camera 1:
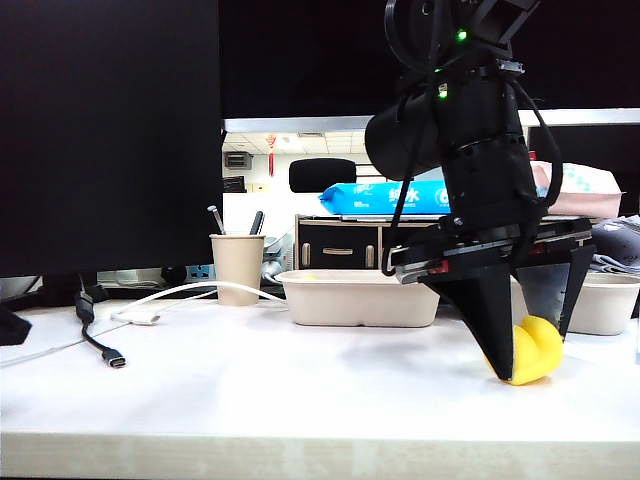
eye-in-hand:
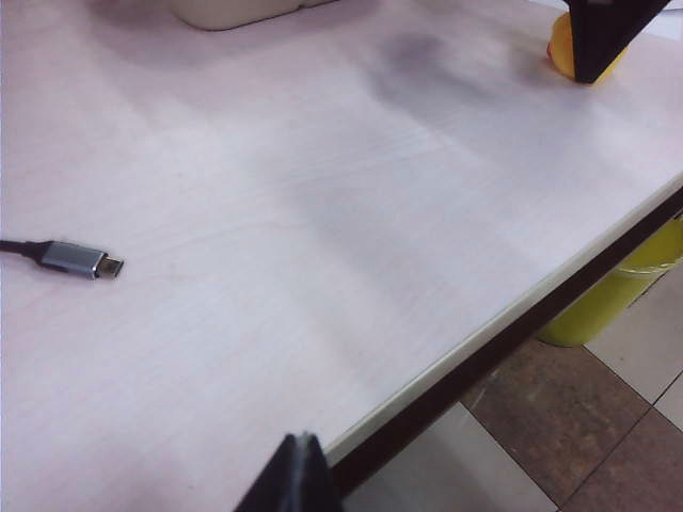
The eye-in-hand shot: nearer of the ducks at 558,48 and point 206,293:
point 206,293
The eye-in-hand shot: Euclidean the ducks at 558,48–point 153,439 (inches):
11.4
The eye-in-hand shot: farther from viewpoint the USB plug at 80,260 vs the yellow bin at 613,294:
yellow bin
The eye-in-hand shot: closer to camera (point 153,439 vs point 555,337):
point 153,439
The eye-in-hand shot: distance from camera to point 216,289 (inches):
7.4
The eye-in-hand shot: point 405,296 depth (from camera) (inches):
7.5
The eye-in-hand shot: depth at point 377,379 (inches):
6.6
